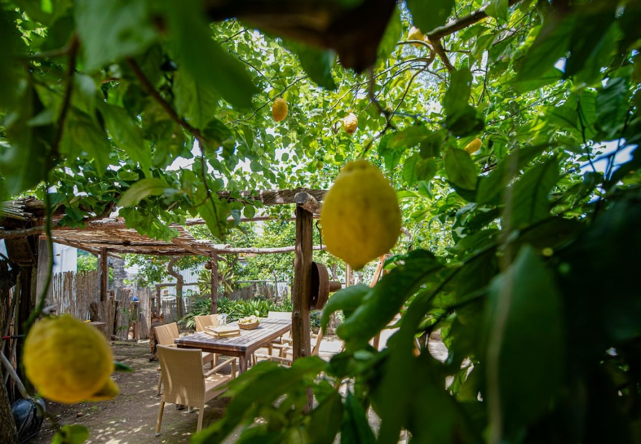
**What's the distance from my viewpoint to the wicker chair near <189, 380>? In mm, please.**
Somewhere near 4257 mm.

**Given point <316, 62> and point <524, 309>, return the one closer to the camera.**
That would be point <524, 309>.

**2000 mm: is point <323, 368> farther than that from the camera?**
no

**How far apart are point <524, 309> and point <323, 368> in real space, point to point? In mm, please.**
That's roughly 482 mm.

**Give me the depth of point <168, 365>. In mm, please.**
Estimated at 4306 mm.

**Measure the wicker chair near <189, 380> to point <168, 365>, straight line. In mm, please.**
I'd say 270 mm.

